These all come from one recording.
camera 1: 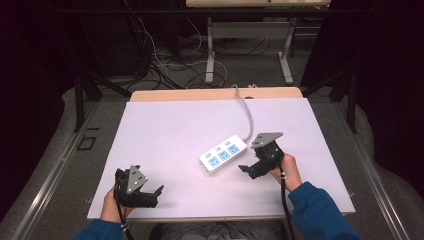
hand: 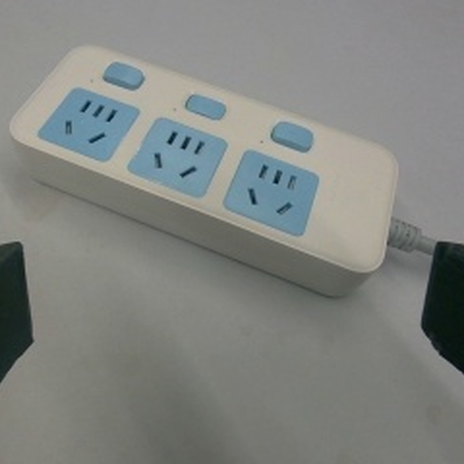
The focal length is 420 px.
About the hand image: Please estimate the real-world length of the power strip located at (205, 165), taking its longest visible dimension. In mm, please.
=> 164
